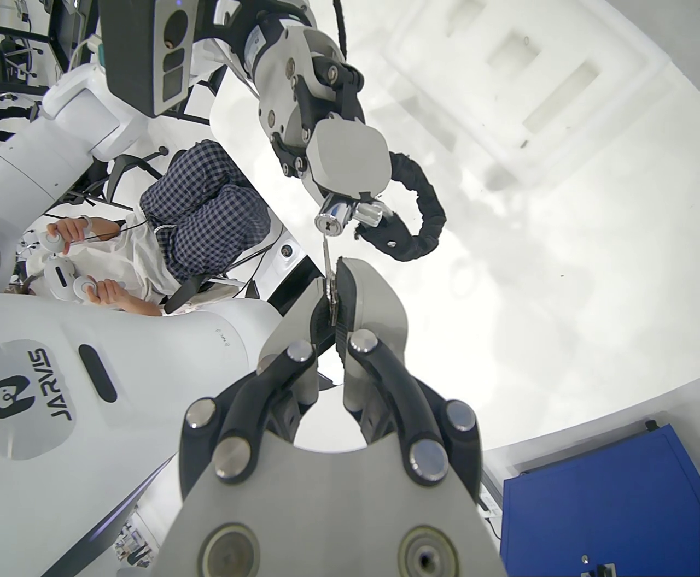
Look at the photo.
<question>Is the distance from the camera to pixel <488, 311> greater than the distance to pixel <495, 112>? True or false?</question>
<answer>true</answer>
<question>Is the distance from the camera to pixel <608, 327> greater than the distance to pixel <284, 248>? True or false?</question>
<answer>false</answer>
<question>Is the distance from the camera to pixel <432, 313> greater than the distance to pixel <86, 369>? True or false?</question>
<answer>true</answer>
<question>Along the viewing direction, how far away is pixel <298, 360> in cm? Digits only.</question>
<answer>8.0</answer>
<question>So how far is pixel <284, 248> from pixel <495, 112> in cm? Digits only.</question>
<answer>74.7</answer>
